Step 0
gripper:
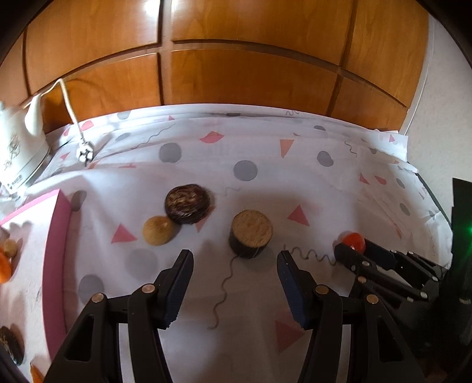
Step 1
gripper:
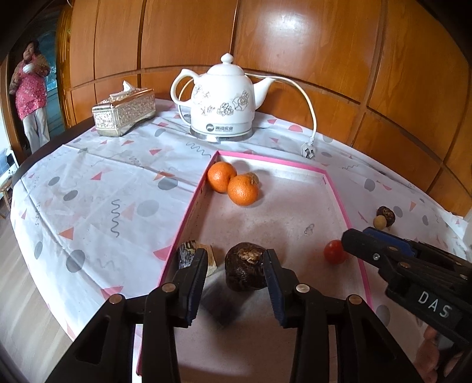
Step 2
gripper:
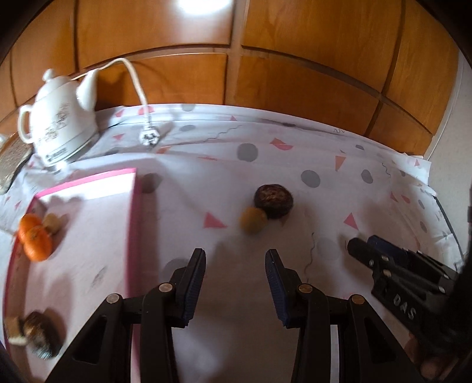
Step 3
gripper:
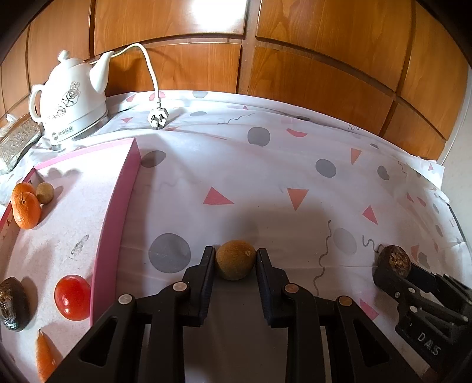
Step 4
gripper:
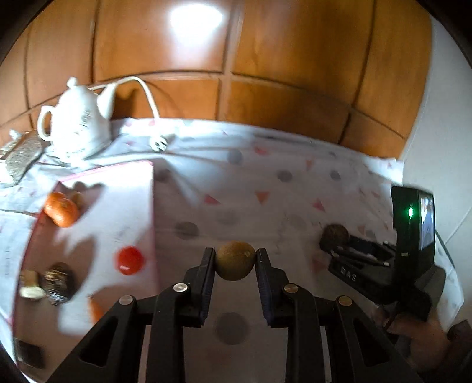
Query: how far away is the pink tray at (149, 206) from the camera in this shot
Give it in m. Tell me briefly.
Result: Maybe 0.215 m.
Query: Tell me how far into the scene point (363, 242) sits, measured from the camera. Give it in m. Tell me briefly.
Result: I'd say 0.196 m.
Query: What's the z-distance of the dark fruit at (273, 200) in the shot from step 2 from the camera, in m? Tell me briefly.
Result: Estimated at 0.185 m.
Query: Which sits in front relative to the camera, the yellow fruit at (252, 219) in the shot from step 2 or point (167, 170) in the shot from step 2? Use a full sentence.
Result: The closer one is the yellow fruit at (252, 219) in the shot from step 2.
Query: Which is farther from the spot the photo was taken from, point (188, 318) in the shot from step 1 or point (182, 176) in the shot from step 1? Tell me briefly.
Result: I'd go with point (182, 176) in the shot from step 1.
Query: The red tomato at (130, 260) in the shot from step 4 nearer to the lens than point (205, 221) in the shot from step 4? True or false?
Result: True.
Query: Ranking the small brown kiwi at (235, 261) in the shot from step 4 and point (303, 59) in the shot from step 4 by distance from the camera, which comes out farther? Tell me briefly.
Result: Point (303, 59) in the shot from step 4 is further away.
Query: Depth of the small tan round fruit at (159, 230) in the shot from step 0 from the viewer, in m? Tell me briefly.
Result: Close to 0.138 m.
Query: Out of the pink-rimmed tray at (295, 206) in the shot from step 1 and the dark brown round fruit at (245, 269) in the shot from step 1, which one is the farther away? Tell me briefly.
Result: The pink-rimmed tray is further.
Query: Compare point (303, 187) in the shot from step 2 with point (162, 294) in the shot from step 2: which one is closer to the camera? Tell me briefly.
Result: Should be point (162, 294) in the shot from step 2.
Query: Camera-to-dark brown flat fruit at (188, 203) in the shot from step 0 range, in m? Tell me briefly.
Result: 0.158 m or so.
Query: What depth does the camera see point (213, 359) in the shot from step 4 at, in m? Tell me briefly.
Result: Roughly 0.107 m from the viewpoint.
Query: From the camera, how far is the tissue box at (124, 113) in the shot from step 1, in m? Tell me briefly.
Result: Around 0.354 m.
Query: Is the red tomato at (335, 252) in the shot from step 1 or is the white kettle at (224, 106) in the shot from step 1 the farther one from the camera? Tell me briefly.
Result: The white kettle is farther.
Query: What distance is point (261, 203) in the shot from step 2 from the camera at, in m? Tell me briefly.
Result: 0.184 m, roughly.
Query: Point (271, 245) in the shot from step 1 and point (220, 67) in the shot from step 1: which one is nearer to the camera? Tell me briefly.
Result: I'd say point (271, 245) in the shot from step 1.
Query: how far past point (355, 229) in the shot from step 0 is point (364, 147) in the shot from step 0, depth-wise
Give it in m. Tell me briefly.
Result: Depth difference is 0.081 m.
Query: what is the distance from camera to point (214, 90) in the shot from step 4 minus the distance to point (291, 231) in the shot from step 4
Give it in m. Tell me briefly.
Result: About 0.146 m further away.
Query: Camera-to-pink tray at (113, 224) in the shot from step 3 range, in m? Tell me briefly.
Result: It's about 0.101 m away.
